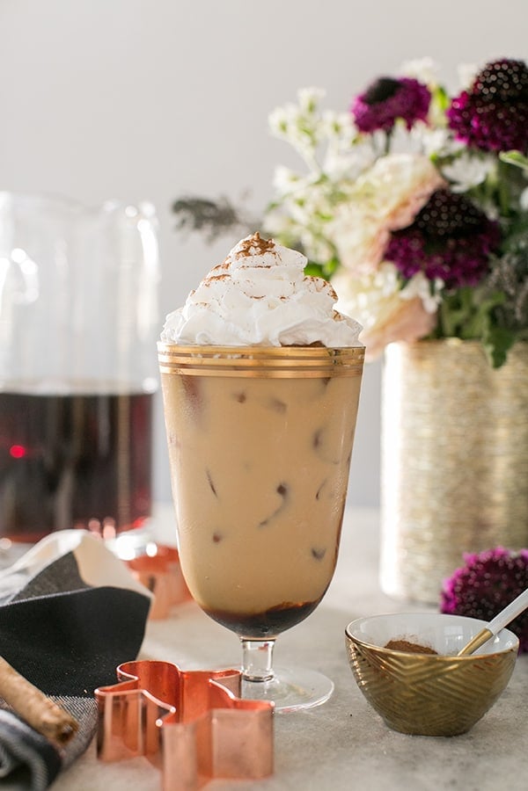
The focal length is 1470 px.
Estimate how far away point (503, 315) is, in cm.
73.1
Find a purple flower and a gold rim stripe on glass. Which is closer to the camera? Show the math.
Purple flower: pixel (445, 242), depth ≈ 71.6 cm
Gold rim stripe on glass: pixel (261, 360), depth ≈ 56.3 cm
Depths: 56.3 < 71.6
Closer: gold rim stripe on glass
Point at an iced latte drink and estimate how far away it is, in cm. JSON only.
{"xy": [261, 435], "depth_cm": 57.2}
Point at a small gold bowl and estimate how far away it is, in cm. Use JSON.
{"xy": [428, 674], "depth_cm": 54.8}
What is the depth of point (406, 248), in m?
0.718
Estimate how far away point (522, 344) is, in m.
0.737
